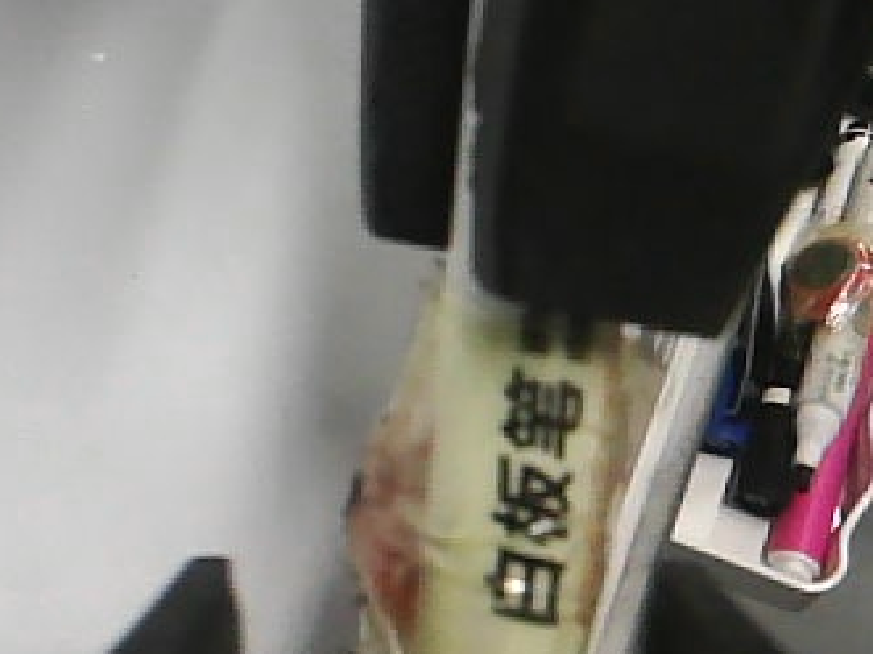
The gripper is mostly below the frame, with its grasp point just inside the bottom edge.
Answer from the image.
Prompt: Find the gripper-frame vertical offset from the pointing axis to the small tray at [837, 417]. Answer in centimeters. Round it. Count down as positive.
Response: +10

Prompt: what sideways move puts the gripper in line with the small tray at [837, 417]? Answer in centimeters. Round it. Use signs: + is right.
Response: +12

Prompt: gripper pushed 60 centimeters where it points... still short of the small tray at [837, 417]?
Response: nope

